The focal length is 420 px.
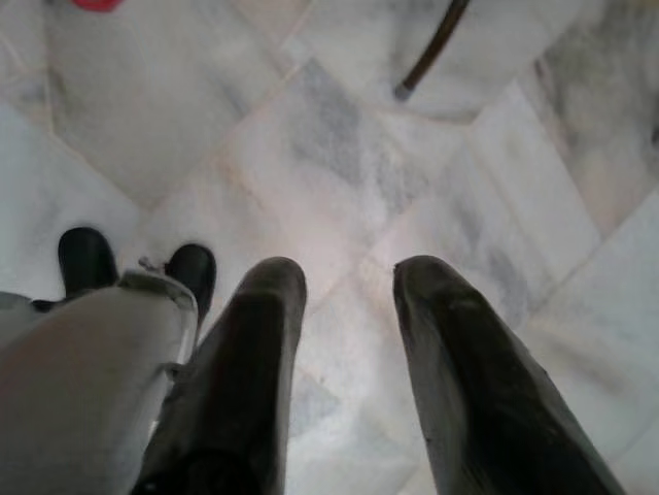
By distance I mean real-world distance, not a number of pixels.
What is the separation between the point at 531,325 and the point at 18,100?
34.12 inches

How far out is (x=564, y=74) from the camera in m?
0.691

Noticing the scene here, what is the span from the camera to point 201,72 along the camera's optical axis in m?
0.604

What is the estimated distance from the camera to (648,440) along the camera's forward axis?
79.2 cm

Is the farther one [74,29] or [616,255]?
[616,255]

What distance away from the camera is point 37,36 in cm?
56.7

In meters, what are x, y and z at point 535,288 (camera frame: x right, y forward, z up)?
(0.360, 0.713, -0.080)

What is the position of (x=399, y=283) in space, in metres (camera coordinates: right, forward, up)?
(0.016, 0.094, -0.009)

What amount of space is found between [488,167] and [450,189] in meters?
0.076

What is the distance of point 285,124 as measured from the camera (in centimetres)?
62.8

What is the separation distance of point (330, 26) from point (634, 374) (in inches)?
32.26

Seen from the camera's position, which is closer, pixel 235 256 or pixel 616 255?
pixel 235 256

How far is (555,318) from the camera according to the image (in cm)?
72.5

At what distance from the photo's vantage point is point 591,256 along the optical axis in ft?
2.376

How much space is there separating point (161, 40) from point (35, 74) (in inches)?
6.92

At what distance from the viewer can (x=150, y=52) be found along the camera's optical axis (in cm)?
59.1

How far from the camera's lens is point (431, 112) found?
0.660 metres

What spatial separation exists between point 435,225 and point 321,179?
20.0 cm

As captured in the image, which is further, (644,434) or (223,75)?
(644,434)

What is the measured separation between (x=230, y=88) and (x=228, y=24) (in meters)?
0.092

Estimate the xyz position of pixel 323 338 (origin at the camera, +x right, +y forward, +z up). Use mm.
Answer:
(-7, 664, -154)
